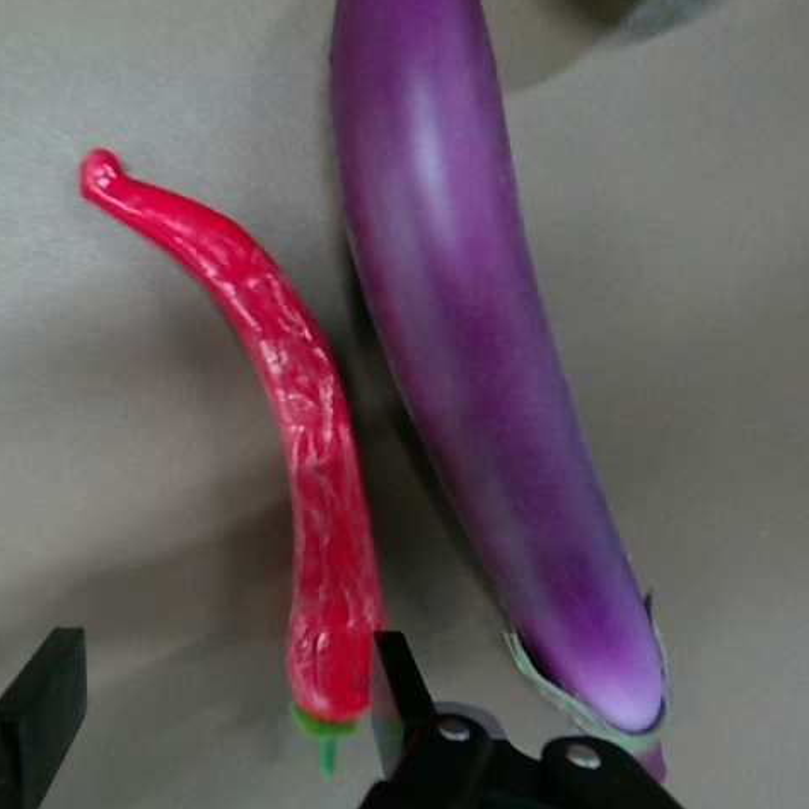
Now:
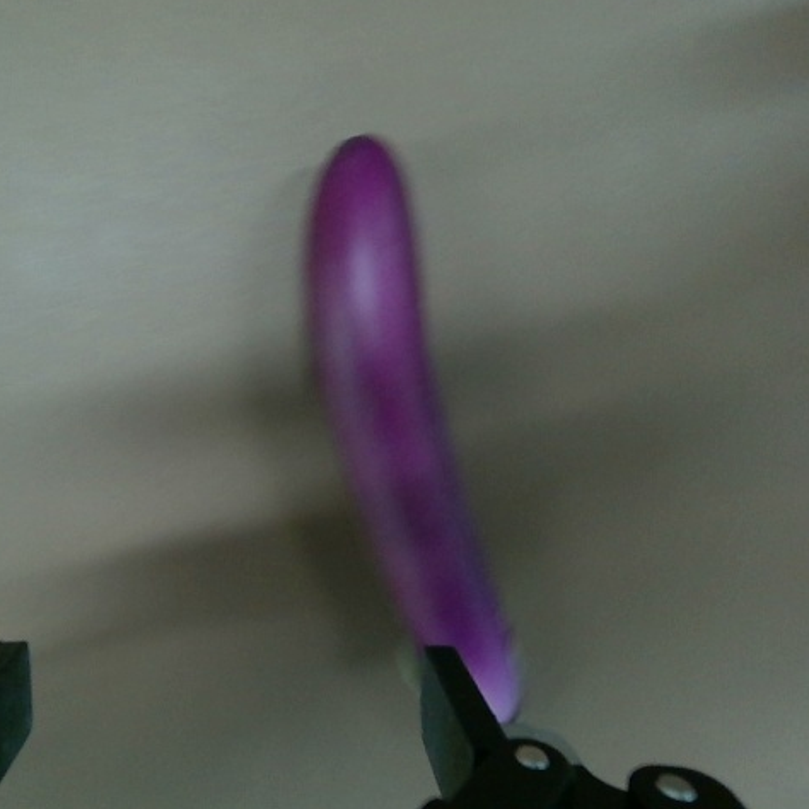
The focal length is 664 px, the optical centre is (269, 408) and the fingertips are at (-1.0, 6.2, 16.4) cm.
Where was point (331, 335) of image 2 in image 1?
[388, 217]
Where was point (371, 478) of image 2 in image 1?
[452, 429]
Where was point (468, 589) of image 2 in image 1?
[601, 555]
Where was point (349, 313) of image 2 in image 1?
[411, 182]
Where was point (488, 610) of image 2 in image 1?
[625, 580]
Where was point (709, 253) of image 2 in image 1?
out of view
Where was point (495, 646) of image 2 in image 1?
[640, 622]
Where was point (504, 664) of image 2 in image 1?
[654, 644]
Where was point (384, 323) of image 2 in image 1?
[465, 189]
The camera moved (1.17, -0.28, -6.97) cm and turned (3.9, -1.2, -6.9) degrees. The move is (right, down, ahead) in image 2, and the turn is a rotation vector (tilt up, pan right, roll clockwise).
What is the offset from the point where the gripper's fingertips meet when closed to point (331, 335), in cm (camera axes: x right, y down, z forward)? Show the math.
In image 1: (388, 217)
Lens distortion: small
With the camera's turn undone = (388, 217) rotated by (-3.9, 1.2, 6.9) degrees = (419, 280)
Shift in x = 419 - 331 = 88 px
Pixels from centre = 419 - 269 = 150 px
Depth = (focal length × move right - pixels from centre × move ahead) / shift = (664 × 1.17 - 150 × (-6.97)) / 88 = (776.88 - (-1045.5)) / 88 = 1822.38 / 88 = 20.7 cm
Right of the camera = (x - centre x) × depth / focal length = (331 - 269) × 20.7 / 664 = 1.9 cm
Down from the camera = (y - centre y) × depth / focal length = (335 - 408) × 20.7 / 664 = -2.3 cm
From the fingertips = (right, down, depth) - fingertips = (1.9, -2.3, 20.7) - (-1.0, 6.2, 16.4) = (2.9, -8.5, 4.3) cm
Would closing now pinch that exact spot? no
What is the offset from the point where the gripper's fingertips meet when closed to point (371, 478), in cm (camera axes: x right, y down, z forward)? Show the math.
In image 1: (452, 429)
Lens distortion: small
With the camera's turn undone = (452, 429) rotated by (-3.9, 1.2, 6.9) degrees = (461, 498)
Shift in x = 461 - 371 = 90 px
Pixels from centre = 461 - 269 = 192 px
Depth = (focal length × move right - pixels from centre × move ahead) / shift = (664 × 1.17 - 192 × (-6.97)) / 90 = (776.88 - (-1338.24)) / 90 = 2115.12 / 90 = 23.5 cm
Right of the camera = (x - centre x) × depth / focal length = (371 - 269) × 23.5 / 664 = 3.6 cm
Down from the camera = (y - centre y) × depth / focal length = (478 - 408) × 23.5 / 664 = 2.5 cm
From the fingertips = (right, down, depth) - fingertips = (3.6, 2.5, 23.5) - (-1.0, 6.2, 16.4) = (4.6, -3.7, 7.1) cm
Would closing now pinch that exact spot? no
